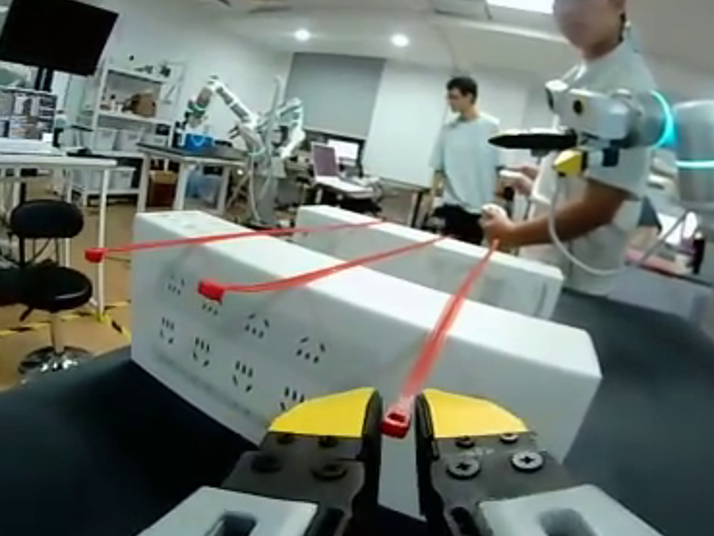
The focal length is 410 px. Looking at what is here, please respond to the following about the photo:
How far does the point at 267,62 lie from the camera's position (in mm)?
5528

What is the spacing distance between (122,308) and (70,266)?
2.291 ft

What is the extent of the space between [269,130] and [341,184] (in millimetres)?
878

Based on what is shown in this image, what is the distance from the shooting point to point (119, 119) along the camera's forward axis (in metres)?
3.847

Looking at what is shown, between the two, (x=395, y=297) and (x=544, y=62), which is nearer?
(x=395, y=297)

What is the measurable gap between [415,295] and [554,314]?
19.78 inches

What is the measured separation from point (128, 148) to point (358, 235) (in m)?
4.644

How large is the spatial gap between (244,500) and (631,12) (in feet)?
12.253

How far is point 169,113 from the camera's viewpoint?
4.449 metres

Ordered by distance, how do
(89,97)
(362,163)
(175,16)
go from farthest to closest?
1. (362,163)
2. (175,16)
3. (89,97)

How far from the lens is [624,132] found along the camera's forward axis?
48.6cm

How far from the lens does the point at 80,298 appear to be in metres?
1.162

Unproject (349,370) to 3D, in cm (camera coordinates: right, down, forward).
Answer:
(-0.4, 4.8, 18.9)

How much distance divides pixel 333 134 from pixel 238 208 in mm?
1788

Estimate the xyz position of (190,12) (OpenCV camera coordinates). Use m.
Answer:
(-2.254, -3.150, 4.196)

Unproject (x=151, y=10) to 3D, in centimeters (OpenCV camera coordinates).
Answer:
(-259.4, -294.5, 376.2)

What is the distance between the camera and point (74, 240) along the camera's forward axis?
8.589ft

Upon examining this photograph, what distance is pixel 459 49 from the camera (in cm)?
426.0

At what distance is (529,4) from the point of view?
2.777 m

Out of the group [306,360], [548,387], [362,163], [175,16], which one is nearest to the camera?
[548,387]

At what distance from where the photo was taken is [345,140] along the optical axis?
547.3 centimetres

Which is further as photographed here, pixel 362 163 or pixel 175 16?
pixel 362 163

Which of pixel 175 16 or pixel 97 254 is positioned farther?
pixel 175 16
